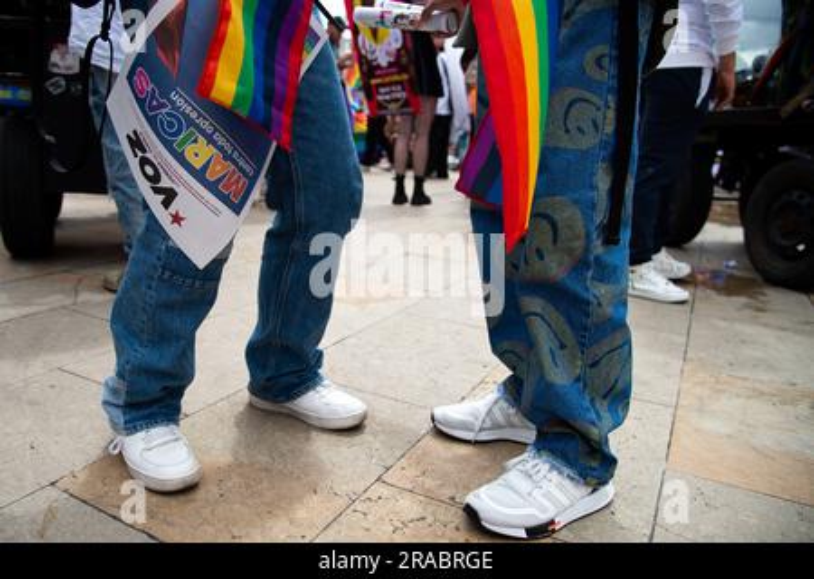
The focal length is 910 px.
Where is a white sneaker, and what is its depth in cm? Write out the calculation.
Pixel: (534, 500)
Edge pixels: (463, 507), (614, 493)
Size in pixels = sqrt((614 - 463)^2 + (507 - 493)^2) = 152 px
True size ≈ 26.4 cm
Distance from the camera = focal length * true size / size in pixels = 910 * 26.4 / 152 = 158.1 cm
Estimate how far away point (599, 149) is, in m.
1.529
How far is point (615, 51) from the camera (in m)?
1.506
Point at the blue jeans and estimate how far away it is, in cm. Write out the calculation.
Pixel: (281, 288)
Edge pixels: (122, 433), (350, 129)
Size in pixels = sqrt((350 - 122)^2 + (433 - 129)^2) = 380 px
True size ≈ 71.6 cm
Distance from the camera = focal length * true size / size in pixels = 910 * 71.6 / 380 = 171.5 cm
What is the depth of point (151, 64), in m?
1.550
